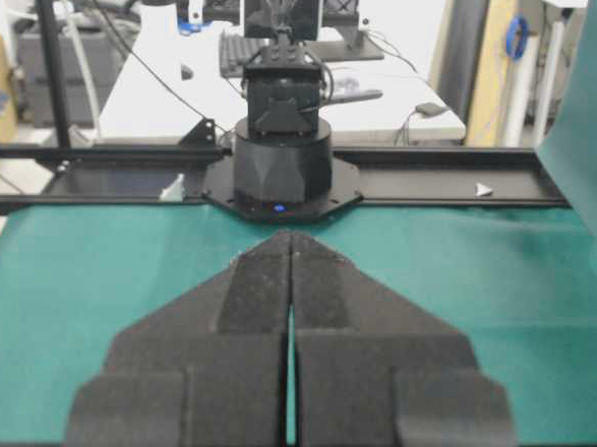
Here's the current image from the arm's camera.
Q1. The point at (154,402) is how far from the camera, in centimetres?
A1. About 7.9 cm.

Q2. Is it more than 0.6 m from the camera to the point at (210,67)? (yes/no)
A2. Yes

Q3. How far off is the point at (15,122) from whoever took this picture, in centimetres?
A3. Estimated at 344.1 cm.

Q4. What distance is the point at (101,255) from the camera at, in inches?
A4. About 27.6 in.

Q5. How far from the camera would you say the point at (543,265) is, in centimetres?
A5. Close to 70.6 cm.

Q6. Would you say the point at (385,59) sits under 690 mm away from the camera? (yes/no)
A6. No

